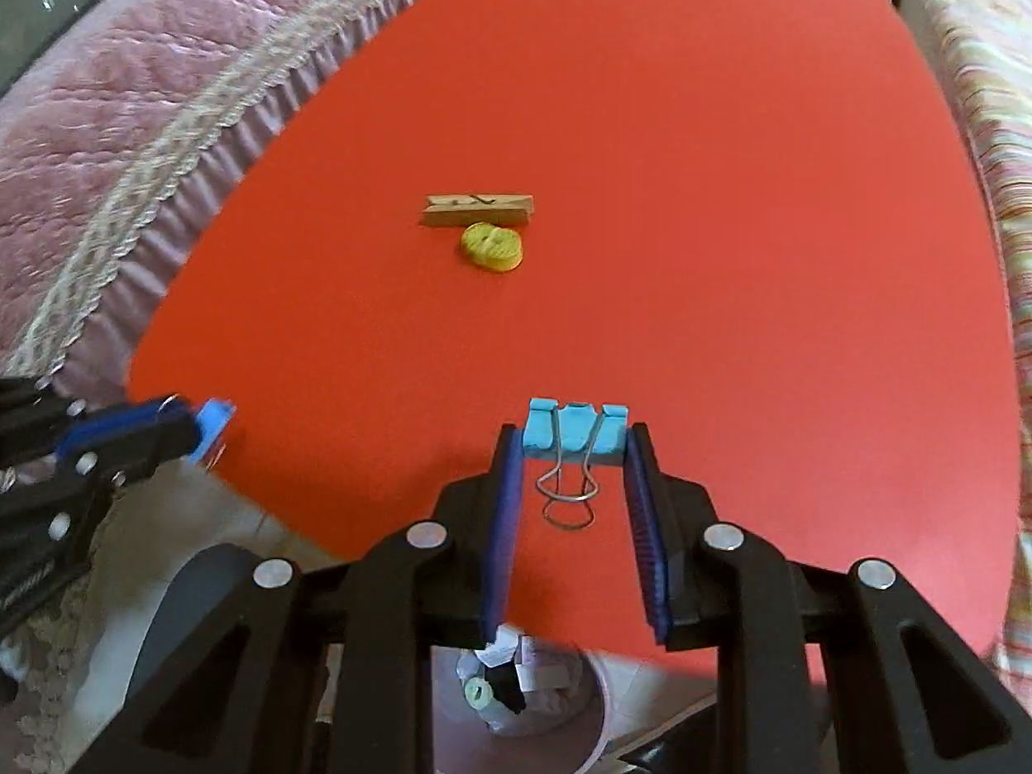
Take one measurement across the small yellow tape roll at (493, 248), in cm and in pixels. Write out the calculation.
Real size: about 3.4 cm
Edge pixels: (459, 240), (523, 256)
Size in pixels = sqrt((523 - 459)^2 + (256 - 240)^2) = 66 px
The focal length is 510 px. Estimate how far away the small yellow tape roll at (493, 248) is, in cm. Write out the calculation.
Depth = focal length * real size / size in pixels = 510 * 3.4 / 66 = 26.3 cm
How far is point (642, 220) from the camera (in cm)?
26.6
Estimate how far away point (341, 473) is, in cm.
20.7
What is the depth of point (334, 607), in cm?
6.3
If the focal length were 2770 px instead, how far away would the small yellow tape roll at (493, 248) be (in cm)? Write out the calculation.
Depth = focal length * real size / size in pixels = 2770 * 3.4 / 66 = 142.7 cm
